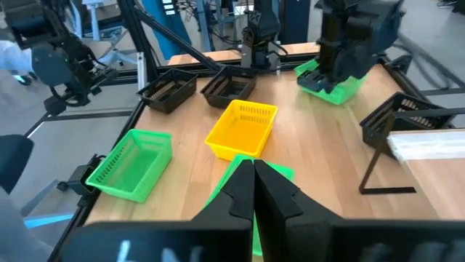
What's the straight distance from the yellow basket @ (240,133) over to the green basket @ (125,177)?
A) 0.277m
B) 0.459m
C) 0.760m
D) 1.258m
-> A
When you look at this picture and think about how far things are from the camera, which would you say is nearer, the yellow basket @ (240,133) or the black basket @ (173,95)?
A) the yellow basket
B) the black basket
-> A
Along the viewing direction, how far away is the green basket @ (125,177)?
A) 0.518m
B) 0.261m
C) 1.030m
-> A
